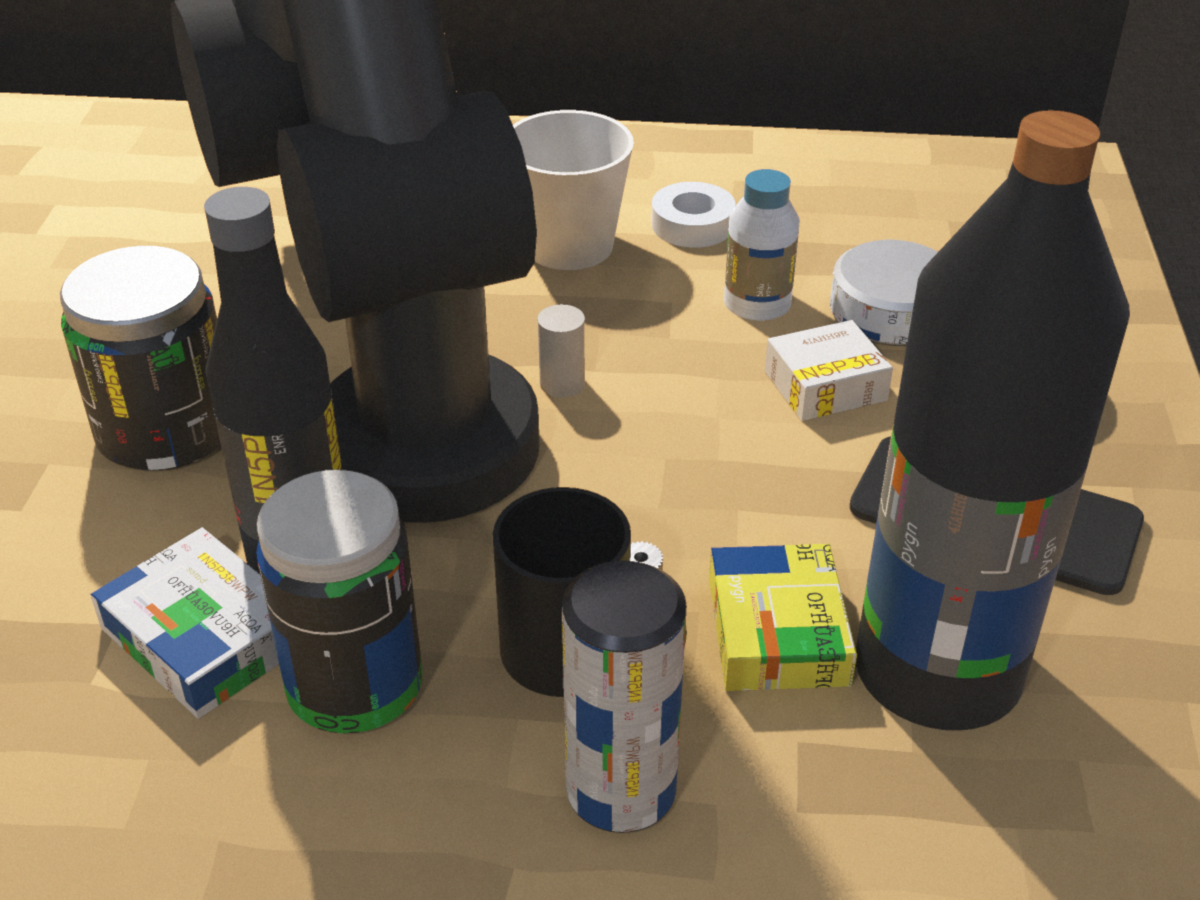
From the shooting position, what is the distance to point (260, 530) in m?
0.674

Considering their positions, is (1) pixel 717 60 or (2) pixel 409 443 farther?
(1) pixel 717 60

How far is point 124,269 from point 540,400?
0.865 ft

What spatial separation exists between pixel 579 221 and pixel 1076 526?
0.395m

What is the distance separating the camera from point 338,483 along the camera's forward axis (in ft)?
2.289

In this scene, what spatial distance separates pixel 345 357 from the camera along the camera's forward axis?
38.47 inches

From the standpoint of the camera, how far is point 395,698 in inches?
28.73

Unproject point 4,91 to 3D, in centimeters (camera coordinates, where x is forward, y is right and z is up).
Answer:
(138.3, -55.8, 33.6)

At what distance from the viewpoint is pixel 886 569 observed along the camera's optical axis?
706mm

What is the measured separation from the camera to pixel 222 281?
0.698m

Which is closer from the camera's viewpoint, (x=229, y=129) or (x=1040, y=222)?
(x=1040, y=222)

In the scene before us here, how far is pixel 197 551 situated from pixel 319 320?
0.257 metres

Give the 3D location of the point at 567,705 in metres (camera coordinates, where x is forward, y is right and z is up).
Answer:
(0.655, -0.014, -0.114)

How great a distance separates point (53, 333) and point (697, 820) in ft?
1.876

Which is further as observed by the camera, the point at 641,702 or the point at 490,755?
the point at 490,755

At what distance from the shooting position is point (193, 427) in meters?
0.874

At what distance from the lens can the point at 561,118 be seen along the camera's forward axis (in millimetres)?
1061
